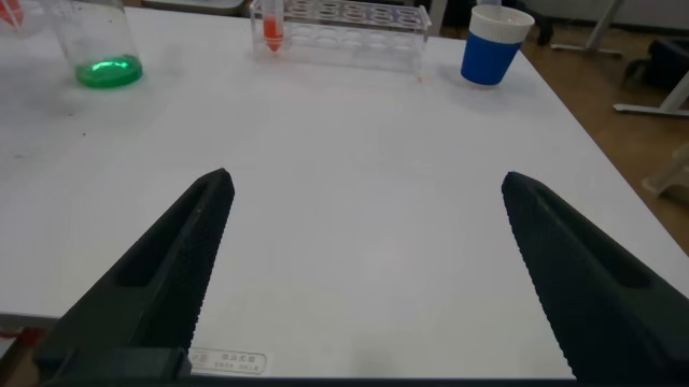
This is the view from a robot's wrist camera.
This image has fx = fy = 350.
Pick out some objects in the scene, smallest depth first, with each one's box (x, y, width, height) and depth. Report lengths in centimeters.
1. glass beaker: [41, 0, 102, 88], 37.9 cm
2. blue and white cup: [461, 5, 73, 80], 43.4 cm
3. test tube with red liquid: [263, 0, 21, 52], 48.6 cm
4. clear test tube rack: [250, 0, 181, 77], 50.1 cm

